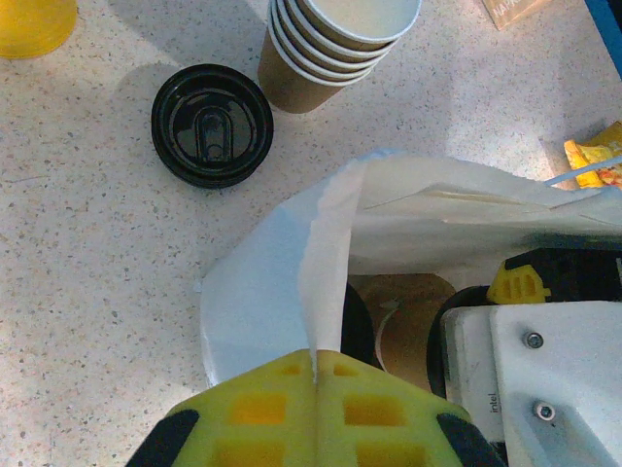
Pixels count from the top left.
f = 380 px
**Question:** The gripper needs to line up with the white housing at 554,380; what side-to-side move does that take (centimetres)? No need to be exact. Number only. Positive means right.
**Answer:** 7

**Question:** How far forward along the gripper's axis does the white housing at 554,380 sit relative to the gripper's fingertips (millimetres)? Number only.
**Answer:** 13

